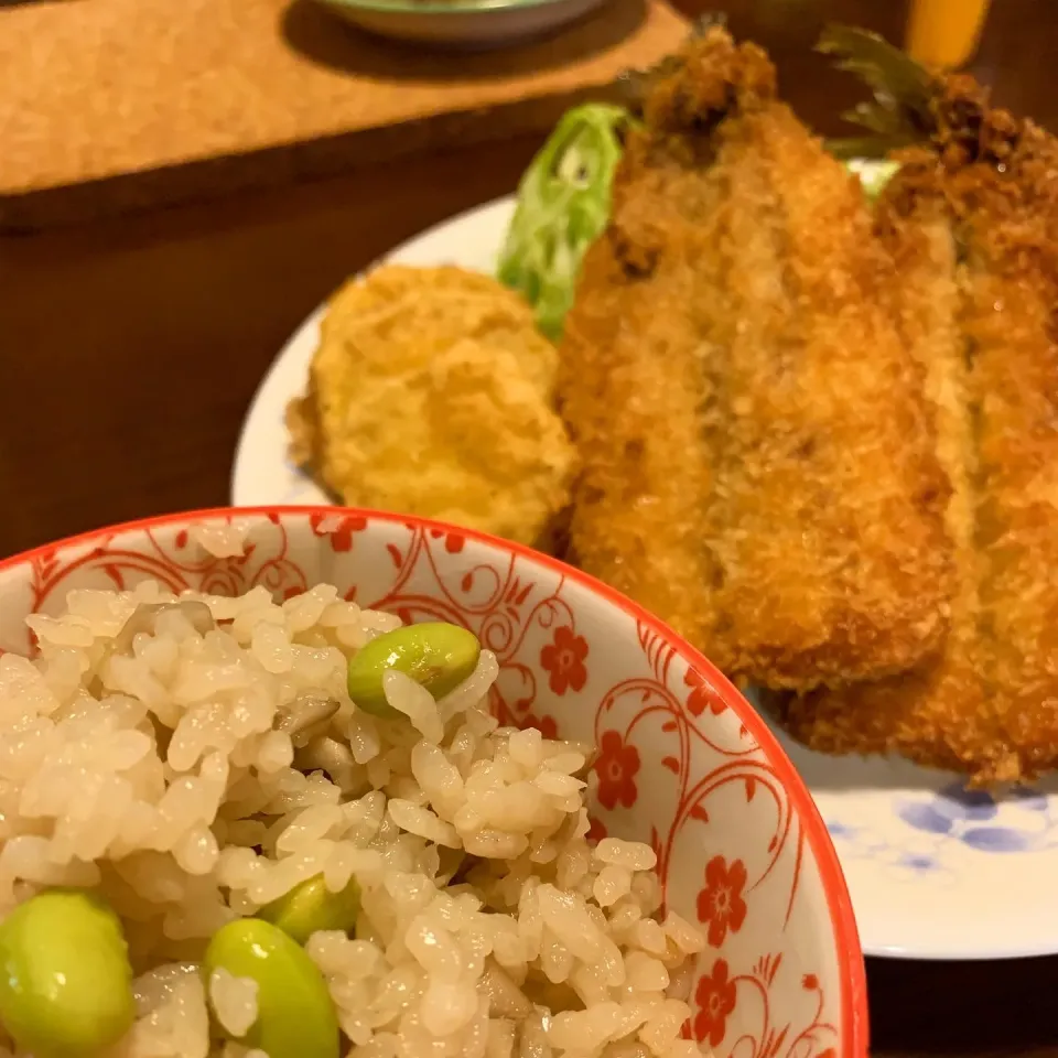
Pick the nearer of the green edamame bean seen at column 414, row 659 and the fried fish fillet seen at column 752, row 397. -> green edamame bean
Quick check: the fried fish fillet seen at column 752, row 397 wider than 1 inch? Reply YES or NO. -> YES
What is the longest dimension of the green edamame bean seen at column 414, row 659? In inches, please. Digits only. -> 0.6
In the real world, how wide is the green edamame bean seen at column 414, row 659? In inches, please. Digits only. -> 0.4
